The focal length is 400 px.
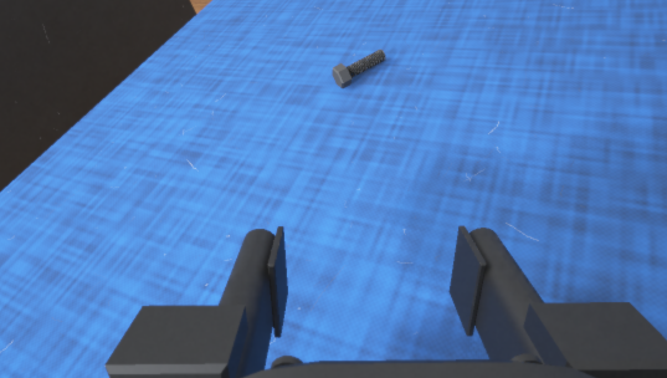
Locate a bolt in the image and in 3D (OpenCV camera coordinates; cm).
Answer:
(357,69), at (1.5, -7.5, 24.9)

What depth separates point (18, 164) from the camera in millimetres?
549

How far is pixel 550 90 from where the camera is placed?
0.688 feet

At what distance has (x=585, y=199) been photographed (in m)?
0.164

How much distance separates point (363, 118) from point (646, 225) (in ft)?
0.462

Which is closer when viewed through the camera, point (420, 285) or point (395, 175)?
point (420, 285)

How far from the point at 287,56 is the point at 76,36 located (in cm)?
46.3

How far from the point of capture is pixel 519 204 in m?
0.170

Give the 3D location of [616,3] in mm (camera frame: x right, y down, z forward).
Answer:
(177, -115, 246)

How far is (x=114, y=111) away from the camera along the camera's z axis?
0.981 ft

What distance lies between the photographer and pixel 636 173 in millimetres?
166

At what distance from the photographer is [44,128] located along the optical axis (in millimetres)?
570

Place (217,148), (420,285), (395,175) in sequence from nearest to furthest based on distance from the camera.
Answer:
(420,285)
(395,175)
(217,148)

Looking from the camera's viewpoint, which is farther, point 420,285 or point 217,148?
point 217,148

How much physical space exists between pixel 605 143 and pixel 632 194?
0.099ft

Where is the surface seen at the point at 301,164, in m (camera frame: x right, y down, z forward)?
(-0.017, -0.013, 0.217)

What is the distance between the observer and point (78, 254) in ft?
0.694

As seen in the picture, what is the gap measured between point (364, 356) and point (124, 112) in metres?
0.250
